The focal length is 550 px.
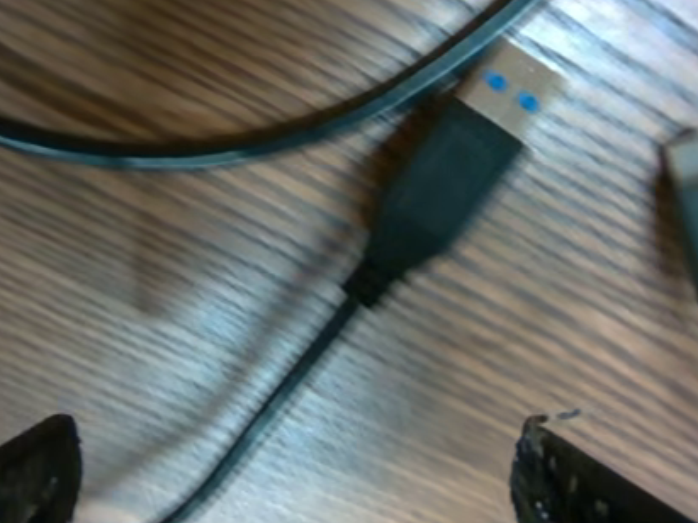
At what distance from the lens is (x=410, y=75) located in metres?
0.093

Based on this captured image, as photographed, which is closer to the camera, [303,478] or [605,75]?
[605,75]

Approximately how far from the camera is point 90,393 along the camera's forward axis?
120 millimetres

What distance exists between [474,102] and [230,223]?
0.049m

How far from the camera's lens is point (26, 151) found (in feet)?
0.312

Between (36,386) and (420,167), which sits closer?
(420,167)

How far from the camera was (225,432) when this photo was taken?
125mm

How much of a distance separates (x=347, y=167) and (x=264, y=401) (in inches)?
2.20

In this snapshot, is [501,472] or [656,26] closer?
[656,26]

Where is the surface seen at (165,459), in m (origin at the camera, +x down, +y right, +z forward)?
(0.047, -0.044, 0.128)

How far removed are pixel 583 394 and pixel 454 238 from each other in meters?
0.054

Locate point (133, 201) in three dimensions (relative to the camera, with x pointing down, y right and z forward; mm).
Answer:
(-11, -41, 102)

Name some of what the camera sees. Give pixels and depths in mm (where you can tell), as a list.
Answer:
- black USB plug (455, 150): 90 mm
- wooden table (184, 270): 108 mm
- thin black cord (274, 401)

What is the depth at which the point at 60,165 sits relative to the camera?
9.8cm

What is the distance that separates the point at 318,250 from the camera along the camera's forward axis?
108 mm

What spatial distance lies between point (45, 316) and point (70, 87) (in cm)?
4.9

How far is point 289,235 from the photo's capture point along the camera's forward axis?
4.17 inches

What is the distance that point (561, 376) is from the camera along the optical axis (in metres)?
0.121
